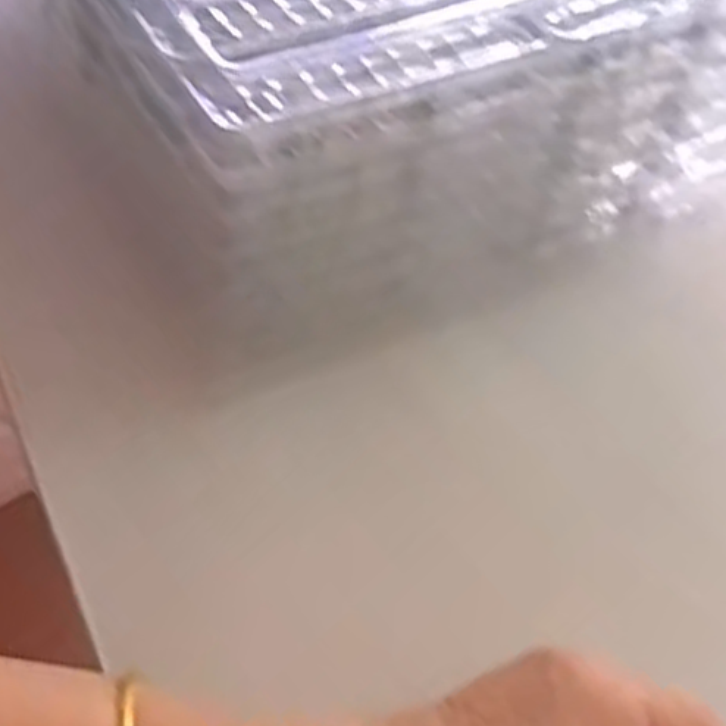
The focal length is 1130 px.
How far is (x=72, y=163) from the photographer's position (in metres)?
0.594

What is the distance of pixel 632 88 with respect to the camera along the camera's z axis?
0.589 m

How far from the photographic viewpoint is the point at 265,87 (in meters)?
0.453

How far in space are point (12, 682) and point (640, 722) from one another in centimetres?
21.7

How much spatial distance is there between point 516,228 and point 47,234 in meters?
0.254

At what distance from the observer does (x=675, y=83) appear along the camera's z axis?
0.592 metres

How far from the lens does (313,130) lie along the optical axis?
0.469 metres

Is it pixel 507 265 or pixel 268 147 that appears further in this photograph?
pixel 507 265

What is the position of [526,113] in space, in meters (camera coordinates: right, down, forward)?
(0.075, -0.116, 0.527)

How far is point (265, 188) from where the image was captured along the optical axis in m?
0.479

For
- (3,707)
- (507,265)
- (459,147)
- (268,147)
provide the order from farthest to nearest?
(507,265)
(459,147)
(268,147)
(3,707)

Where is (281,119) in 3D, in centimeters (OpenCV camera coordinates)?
(-3.3, -9.9, 45.5)

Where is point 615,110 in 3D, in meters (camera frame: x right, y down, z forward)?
(0.128, -0.129, 0.586)

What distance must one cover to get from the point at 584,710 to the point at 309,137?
0.244 m

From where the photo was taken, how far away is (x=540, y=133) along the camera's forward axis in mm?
541

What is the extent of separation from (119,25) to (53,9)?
92mm

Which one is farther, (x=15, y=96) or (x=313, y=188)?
(x=15, y=96)

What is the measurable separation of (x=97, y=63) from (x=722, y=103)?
32.7 centimetres

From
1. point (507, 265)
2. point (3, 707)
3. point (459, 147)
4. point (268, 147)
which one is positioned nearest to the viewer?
point (3, 707)

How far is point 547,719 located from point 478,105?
260mm

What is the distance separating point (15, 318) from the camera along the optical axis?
613mm

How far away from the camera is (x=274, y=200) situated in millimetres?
485

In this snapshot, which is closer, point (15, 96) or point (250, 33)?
point (250, 33)
